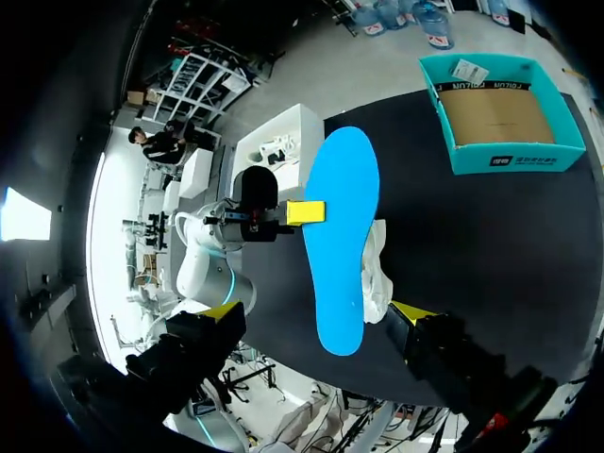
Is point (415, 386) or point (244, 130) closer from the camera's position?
point (415, 386)

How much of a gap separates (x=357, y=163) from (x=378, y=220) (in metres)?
0.343

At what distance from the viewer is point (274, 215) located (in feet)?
0.731

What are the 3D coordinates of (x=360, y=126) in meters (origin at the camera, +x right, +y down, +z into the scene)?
(0.144, -0.346, 0.575)

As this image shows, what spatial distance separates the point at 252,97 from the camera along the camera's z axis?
2.589m

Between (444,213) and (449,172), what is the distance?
0.112 meters

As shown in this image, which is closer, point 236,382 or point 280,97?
point 236,382

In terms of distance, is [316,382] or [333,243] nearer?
[333,243]

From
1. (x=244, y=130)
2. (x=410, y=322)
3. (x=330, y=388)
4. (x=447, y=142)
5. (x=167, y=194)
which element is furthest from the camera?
(x=244, y=130)

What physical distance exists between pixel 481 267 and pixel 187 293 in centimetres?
64.3

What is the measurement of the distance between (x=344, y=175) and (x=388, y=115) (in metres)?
0.483

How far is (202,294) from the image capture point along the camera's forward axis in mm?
312

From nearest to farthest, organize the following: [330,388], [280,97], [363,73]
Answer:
[330,388] → [363,73] → [280,97]

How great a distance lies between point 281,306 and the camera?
726 mm

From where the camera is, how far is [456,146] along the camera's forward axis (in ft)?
0.913

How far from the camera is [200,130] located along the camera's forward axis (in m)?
2.843

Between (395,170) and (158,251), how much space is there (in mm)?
4332

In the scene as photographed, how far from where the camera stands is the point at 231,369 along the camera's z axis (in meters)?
2.315

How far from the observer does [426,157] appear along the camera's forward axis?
449 millimetres

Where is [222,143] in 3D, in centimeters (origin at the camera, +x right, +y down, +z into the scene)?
(-167.8, -157.8, 300.5)

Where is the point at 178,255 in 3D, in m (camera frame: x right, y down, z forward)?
(-1.407, 0.236, 1.669)

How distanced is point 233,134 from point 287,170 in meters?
2.727

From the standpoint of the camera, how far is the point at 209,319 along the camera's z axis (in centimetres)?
7.4
